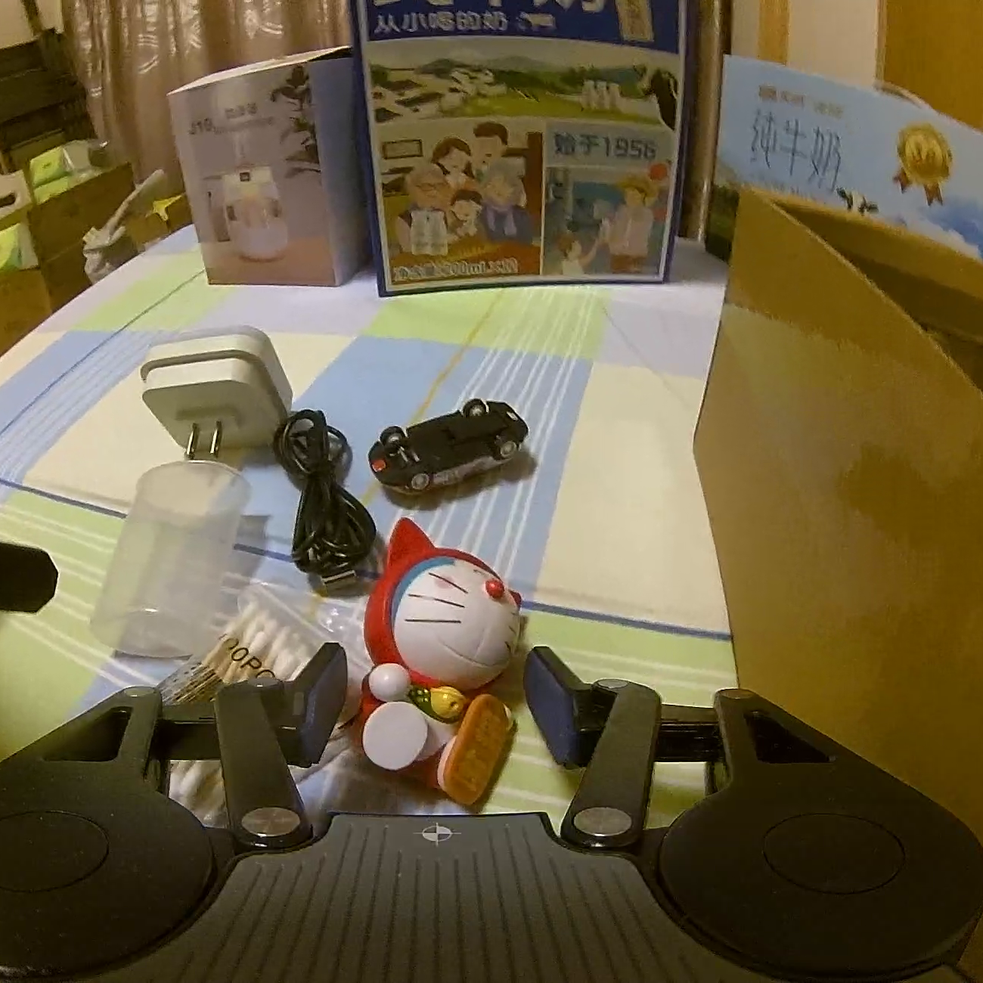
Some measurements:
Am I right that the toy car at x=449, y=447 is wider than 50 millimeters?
no
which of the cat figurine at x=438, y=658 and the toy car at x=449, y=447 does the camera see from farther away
toy car
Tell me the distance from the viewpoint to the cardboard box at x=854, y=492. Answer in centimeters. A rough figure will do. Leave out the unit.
10
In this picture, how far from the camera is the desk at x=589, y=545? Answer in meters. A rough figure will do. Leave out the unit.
0.21
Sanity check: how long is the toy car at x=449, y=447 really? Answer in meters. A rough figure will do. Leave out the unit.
0.07
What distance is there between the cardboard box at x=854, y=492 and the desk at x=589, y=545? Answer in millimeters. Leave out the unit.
119
